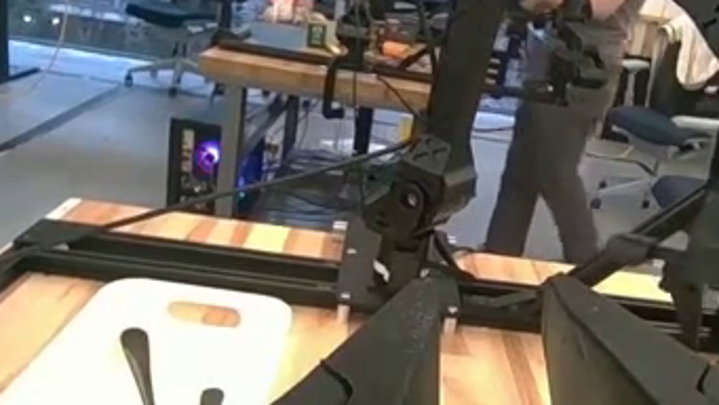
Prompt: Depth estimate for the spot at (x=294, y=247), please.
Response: approximately 0.809m

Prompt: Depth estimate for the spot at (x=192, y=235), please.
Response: approximately 0.811m

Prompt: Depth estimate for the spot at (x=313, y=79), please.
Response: approximately 1.863m

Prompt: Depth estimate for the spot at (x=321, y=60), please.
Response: approximately 1.960m

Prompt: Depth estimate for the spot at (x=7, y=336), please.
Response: approximately 0.595m

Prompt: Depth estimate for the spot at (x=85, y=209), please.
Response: approximately 0.846m

